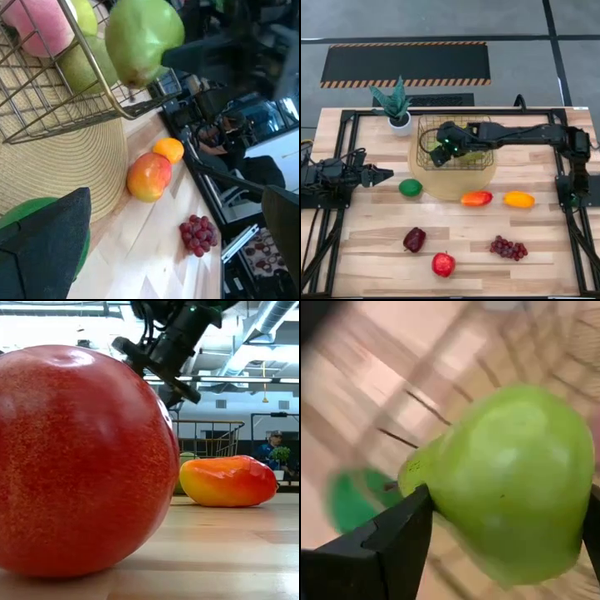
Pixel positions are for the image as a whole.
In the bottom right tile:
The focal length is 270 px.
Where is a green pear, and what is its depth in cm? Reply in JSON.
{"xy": [510, 483], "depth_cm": 7.9}
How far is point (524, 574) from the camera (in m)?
0.095
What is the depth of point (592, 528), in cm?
8.8
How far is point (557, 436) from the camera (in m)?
0.080
